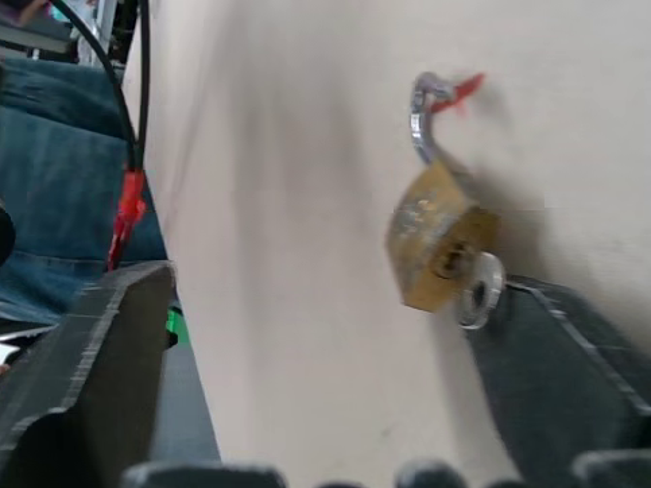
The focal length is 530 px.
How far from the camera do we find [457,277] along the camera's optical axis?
0.370ft

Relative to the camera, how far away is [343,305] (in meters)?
0.165

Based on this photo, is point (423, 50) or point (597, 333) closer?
point (597, 333)

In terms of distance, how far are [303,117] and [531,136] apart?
0.363 ft

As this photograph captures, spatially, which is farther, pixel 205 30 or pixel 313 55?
pixel 205 30

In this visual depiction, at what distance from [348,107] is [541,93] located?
3.02 inches

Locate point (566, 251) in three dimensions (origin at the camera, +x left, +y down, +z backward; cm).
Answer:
(-4.5, 0.1, -10.4)

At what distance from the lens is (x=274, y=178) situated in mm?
227

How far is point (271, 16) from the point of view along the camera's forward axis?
0.822 feet

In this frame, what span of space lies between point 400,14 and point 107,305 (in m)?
0.123

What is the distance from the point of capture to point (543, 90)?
0.366 feet

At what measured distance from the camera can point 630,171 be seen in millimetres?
97

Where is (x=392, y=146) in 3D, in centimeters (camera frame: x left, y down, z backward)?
(-1.9, -2.7, -15.2)

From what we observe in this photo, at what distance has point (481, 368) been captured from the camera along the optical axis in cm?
9.6

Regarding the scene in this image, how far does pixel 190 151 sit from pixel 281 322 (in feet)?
0.651

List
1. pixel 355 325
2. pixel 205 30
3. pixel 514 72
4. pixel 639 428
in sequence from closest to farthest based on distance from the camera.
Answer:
1. pixel 639 428
2. pixel 514 72
3. pixel 355 325
4. pixel 205 30

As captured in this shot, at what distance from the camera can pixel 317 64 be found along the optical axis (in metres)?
0.202

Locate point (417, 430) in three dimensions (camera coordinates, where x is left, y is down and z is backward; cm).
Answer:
(-2.2, 4.5, -12.9)

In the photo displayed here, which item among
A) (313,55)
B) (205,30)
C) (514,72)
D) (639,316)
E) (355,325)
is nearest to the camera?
(639,316)

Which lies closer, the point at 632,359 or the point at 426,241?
the point at 632,359

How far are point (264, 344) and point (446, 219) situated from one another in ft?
0.409

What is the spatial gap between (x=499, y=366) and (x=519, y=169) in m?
0.045

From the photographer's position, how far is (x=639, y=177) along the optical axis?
95 millimetres
